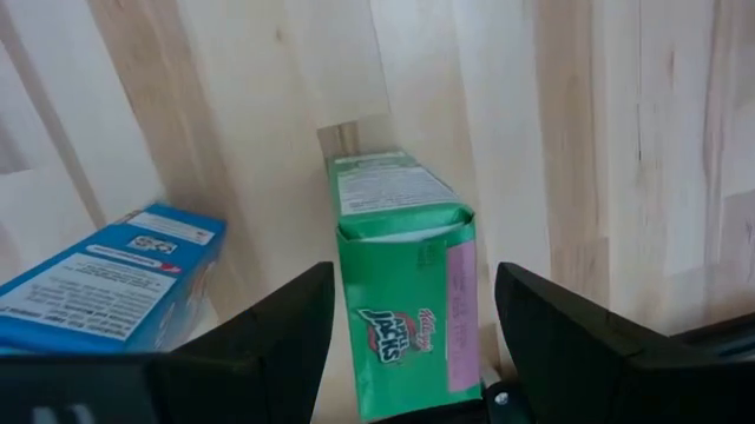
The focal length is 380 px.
> In the wrist camera's image, what's the vertical gap between the blue box at (109, 299) and the gripper's pointing direction, in centimeters?
1.6 cm down.
> Do I correct left or right to get aligned with the blue box at (109, 299)?
Left.
> left/right distance from the fingertips to the green box at (405, 231)
In centimeters, please.
0.4 cm to the left.
> How far above or below the gripper's pointing line is the green box at (405, 231) in the wrist camera image, in centimeters?
1.7 cm up.
> I want to know how far the green box at (405, 231) is from the camera. In centimeters, please.
~10.0 cm.
